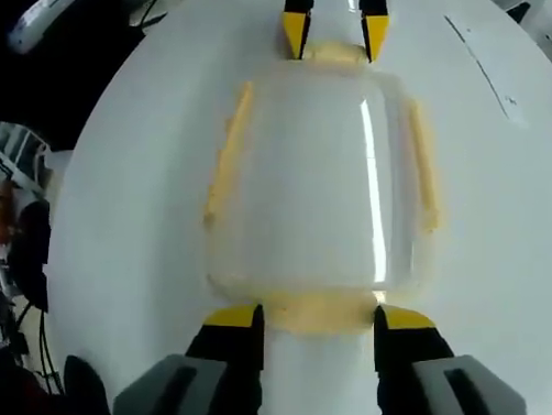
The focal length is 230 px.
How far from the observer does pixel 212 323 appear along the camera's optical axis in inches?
3.40

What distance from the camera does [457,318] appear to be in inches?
4.65

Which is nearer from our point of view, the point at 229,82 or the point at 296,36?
the point at 296,36

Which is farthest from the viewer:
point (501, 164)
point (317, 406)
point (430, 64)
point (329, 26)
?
point (329, 26)

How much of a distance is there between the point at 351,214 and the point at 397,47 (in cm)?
23.2

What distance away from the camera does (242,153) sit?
0.177 meters

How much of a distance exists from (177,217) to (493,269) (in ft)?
0.852

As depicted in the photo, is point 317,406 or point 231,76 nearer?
point 317,406

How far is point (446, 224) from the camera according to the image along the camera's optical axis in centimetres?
14.2

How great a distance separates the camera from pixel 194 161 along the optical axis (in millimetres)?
183

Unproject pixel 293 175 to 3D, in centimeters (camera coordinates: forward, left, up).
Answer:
(16.6, -1.2, 2.3)

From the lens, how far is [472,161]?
154 millimetres

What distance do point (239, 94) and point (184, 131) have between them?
2.43 inches

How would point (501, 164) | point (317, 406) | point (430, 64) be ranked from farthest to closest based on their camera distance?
point (430, 64) > point (501, 164) > point (317, 406)

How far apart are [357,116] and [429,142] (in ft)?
0.224

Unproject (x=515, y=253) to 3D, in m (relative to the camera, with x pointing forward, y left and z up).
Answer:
(0.121, -0.211, -0.044)

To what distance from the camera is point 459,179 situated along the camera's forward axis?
0.493ft

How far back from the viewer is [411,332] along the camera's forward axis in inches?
2.68

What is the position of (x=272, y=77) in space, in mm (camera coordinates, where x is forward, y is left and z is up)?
(204, 8, 127)

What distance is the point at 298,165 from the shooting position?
0.168 meters

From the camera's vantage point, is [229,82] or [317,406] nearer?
[317,406]

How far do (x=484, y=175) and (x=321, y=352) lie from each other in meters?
0.206

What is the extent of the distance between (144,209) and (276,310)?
135mm
